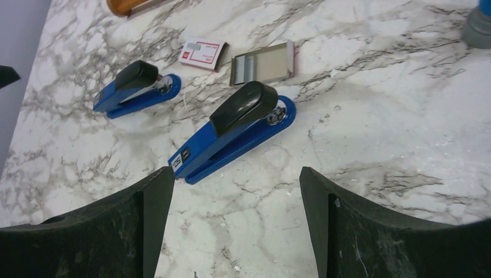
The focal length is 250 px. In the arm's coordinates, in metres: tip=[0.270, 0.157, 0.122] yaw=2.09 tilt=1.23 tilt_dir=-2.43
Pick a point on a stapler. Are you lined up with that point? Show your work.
Stapler: pixel (256, 113)
Going straight down, the gripper lands at: (297, 190)
Gap right in the picture ≈ -0.016 m
Gap up in the picture ≈ 0.063 m
Picture right, in the arm's axes = (cos(yaw), sin(yaw)) = (cos(2.09), sin(2.09)) = (-0.496, 0.868)
Picture up, in the arm's axes = (-sin(yaw), cos(yaw)) = (-0.868, -0.496)
Move = gap right * picture right + gap up * picture up = -0.016 * (-0.496, 0.868) + 0.063 * (-0.868, -0.496) = (-0.047, -0.045) m
Target = tip + move = (0.270, 0.157) + (-0.047, -0.045) = (0.223, 0.112) m
Distance to move = sqrt((-0.047)^2 + (-0.045)^2) = 0.065 m
Lined up (within 0.02 m)? 0.065 >= 0.02, so no
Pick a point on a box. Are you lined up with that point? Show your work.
Box: pixel (203, 51)
Going straight down, the gripper lands at: (297, 190)
Gap right in the picture ≈ -0.107 m
Gap up in the picture ≈ 0.183 m
Picture right, in the arm's axes = (cos(yaw), sin(yaw)) = (cos(2.09), sin(2.09)) = (-0.496, 0.868)
Picture up, in the arm's axes = (-sin(yaw), cos(yaw)) = (-0.868, -0.496)
Move = gap right * picture right + gap up * picture up = -0.107 * (-0.496, 0.868) + 0.183 * (-0.868, -0.496) = (-0.106, -0.184) m
Target = tip + move = (0.270, 0.157) + (-0.106, -0.184) = (0.164, -0.027) m
Distance to move = sqrt((-0.106)^2 + (-0.184)^2) = 0.212 m
Lined up (within 0.02 m)? 0.212 >= 0.02, so no
